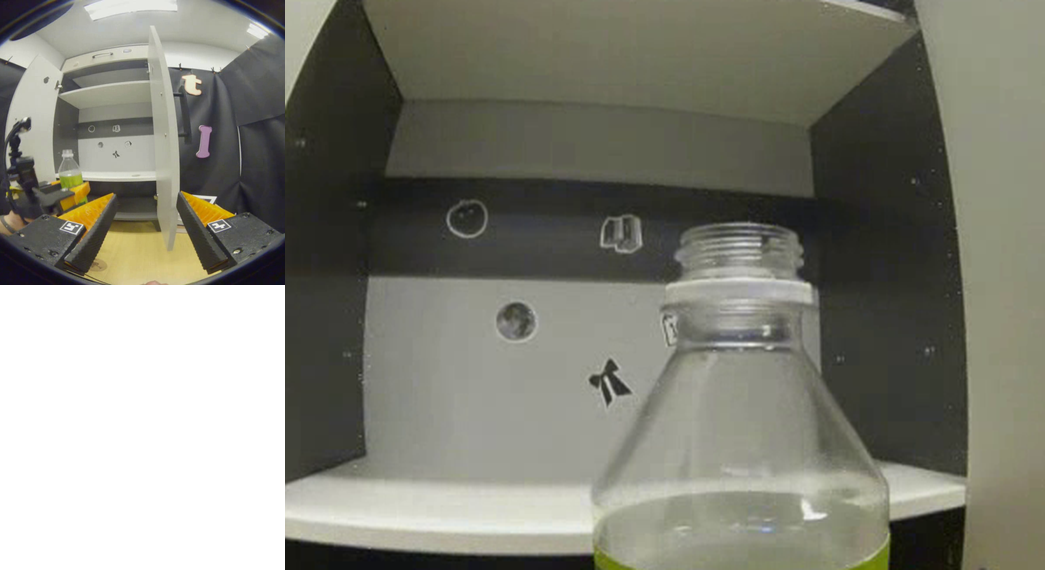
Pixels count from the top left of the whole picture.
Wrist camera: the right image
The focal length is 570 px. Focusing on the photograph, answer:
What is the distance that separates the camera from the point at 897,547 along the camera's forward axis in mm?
381

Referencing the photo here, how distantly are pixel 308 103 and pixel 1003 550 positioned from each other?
1.866ft

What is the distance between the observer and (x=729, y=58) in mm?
495

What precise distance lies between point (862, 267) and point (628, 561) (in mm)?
453

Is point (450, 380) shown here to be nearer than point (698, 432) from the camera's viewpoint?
No

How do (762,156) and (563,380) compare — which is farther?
(762,156)

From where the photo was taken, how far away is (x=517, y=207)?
0.542 metres

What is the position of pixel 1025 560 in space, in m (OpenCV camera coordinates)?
(0.213, 0.187, 0.246)

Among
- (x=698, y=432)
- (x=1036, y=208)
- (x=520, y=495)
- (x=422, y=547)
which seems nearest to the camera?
(x=698, y=432)

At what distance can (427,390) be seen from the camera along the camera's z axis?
49.8 centimetres

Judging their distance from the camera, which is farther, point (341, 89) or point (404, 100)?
point (404, 100)

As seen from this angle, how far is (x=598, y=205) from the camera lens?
557mm

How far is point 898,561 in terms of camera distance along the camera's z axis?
14.67 inches

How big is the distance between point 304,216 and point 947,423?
49.8cm

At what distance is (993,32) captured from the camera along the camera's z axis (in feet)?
1.003

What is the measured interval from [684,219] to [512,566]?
0.433 meters

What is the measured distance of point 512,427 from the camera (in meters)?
0.507

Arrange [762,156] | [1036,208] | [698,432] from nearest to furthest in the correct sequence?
[698,432] → [1036,208] → [762,156]

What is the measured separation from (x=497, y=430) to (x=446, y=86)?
0.400 metres

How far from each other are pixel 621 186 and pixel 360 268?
0.276 meters

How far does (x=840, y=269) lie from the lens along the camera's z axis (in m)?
0.540

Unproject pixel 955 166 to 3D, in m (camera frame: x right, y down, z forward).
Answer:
(0.204, -0.101, 0.355)

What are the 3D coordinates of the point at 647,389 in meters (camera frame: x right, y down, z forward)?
(-0.018, 0.114, 0.535)
